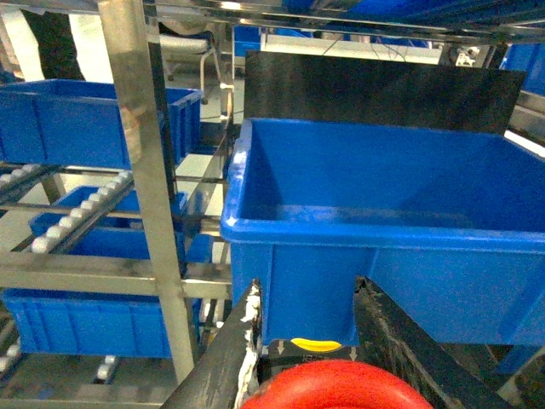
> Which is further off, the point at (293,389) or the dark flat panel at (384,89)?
dark flat panel at (384,89)
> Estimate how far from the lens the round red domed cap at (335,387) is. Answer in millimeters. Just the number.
62
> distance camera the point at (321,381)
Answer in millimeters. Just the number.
62
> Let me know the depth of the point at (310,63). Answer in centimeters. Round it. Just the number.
55
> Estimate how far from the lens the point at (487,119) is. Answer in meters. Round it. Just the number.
0.60
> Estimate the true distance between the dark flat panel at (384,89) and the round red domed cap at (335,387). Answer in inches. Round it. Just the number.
23
